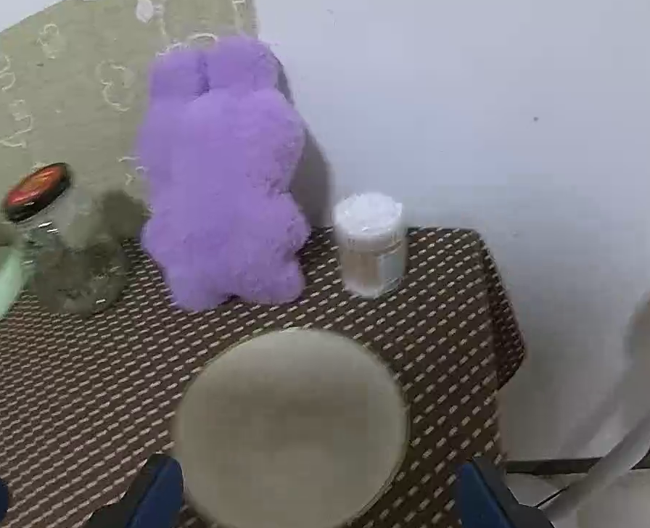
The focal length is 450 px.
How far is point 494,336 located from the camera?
0.443 meters

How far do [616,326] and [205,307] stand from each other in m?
0.501

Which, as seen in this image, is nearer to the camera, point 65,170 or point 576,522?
point 65,170

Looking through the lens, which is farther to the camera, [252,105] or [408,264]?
[408,264]

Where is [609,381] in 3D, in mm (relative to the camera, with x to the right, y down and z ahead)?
(445, 163, 575)

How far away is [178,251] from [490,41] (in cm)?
29.7

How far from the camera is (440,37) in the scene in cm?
31.2

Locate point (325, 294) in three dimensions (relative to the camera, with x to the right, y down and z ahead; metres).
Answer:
(0.000, 0.026, 0.374)

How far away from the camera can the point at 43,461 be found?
0.280m

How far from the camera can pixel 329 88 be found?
35.5cm

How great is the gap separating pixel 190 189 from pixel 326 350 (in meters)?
0.160

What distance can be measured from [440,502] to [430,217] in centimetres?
27.6

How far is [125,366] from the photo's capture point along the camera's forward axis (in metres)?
0.341

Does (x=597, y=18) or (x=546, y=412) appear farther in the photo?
(x=546, y=412)

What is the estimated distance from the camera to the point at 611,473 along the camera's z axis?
447 millimetres

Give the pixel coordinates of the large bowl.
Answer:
(291, 433)

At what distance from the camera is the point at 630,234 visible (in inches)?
15.79

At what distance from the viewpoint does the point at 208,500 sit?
19.0 cm
